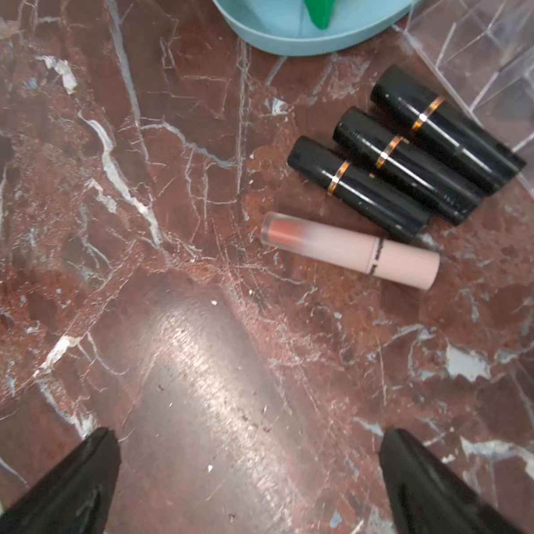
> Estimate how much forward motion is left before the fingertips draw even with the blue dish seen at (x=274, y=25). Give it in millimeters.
About 175 millimeters along the axis.
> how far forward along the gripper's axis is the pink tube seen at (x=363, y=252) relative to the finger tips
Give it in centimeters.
The pink tube seen at (x=363, y=252): 8.1 centimeters.
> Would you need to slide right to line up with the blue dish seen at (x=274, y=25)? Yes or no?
yes
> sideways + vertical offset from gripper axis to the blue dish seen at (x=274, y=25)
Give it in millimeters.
You'd move 15 millimeters right and 132 millimeters up.
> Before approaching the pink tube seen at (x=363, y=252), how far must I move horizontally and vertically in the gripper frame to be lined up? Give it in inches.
The gripper should go 2.3 inches right and 1.0 inches up.
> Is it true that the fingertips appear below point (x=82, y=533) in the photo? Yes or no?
No.
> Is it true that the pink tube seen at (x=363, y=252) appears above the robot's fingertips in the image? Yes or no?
Yes.
